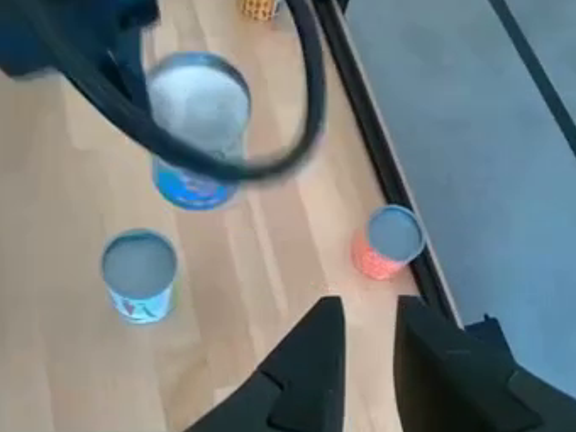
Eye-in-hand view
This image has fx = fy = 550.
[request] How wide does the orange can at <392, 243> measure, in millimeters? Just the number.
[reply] 81
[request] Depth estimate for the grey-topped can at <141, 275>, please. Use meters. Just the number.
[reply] 0.472
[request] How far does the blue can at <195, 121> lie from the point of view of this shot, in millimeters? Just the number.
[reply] 330
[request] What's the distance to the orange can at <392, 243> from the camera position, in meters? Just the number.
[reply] 0.566
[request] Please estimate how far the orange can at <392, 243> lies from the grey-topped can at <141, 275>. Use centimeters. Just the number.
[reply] 25.0
